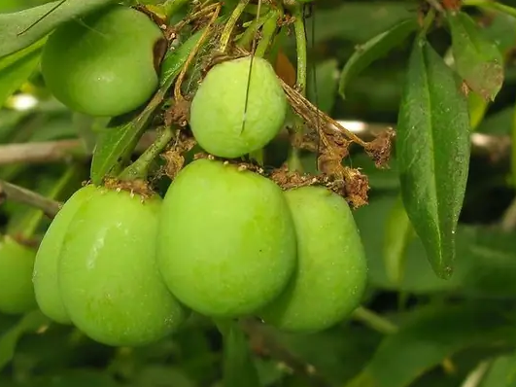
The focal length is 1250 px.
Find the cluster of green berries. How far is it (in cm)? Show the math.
Pixel: (197, 215)
Endpoints: (43, 54), (308, 329)
Size in the image = sqrt((308 - 43)^2 + (329 - 54)^2) = 382 px
Actual size ≈ 2.9 cm
Distance = focal length * actual size / size in the image = 1250 * 2.9 / 382 = 9.5 cm
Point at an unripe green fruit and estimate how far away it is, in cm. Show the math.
Pixel: (225, 238)
Endpoints: (210, 160), (239, 314)
Size in the image = sqrt((239 - 210)^2 + (314 - 160)^2) = 157 px
Actual size ≈ 1.1 cm
Distance = focal length * actual size / size in the image = 1250 * 1.1 / 157 = 8.8 cm
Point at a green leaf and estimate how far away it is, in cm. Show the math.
Pixel: (433, 154)
Endpoints: (426, 39), (439, 276)
Size in the image = sqrt((439 - 426)^2 + (276 - 39)^2) = 237 px
Actual size ≈ 2.2 cm
Distance = focal length * actual size / size in the image = 1250 * 2.2 / 237 = 11.6 cm
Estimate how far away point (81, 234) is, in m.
0.095
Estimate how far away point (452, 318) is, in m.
0.169
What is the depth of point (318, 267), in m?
0.096
